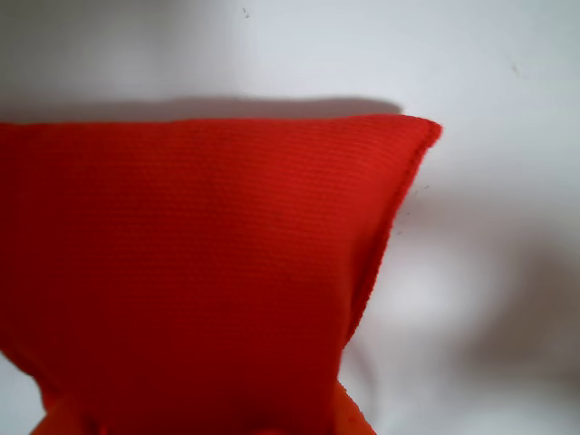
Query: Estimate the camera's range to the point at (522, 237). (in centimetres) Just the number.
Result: 12.6
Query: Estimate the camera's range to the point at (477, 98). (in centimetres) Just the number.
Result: 9.0
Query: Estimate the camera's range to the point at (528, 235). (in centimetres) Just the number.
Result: 12.6
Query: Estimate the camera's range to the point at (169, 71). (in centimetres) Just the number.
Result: 7.7
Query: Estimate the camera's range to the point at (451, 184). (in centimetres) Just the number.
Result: 10.5
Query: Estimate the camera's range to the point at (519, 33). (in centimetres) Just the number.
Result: 8.5
